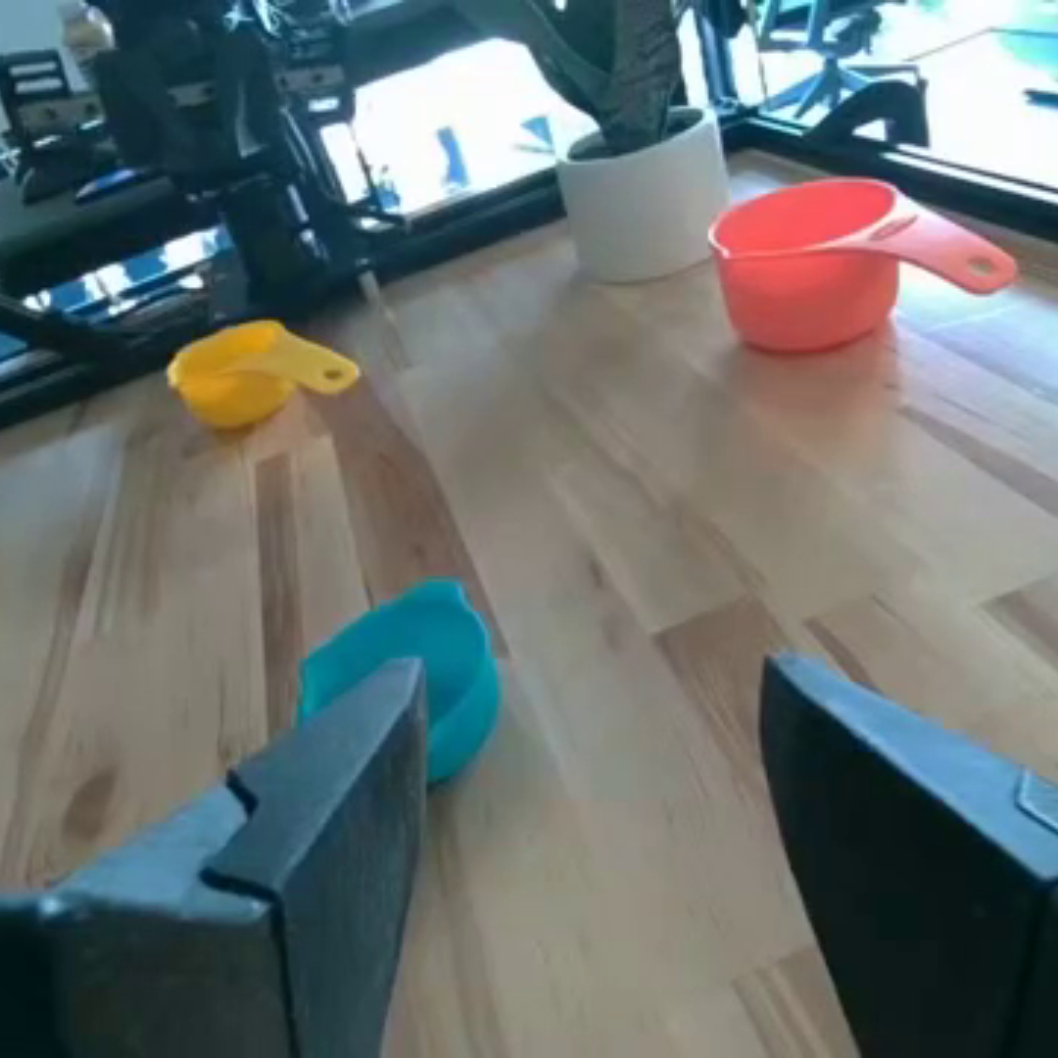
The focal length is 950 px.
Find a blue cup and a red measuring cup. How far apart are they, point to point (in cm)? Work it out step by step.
Blue cup: pixel (427, 627), depth ≈ 30.3 cm
Red measuring cup: pixel (821, 265), depth ≈ 40.4 cm
Offset across the image ≈ 21.4 cm
Depth offset = 40.4 − 30.3 = 10.1 cm
Straight-line distance = √(offset across the image² + depth offset²) = √(21.4² + 10.1²) = 23.7 cm
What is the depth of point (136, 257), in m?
1.034
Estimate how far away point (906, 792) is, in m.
0.074
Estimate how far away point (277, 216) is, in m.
0.672
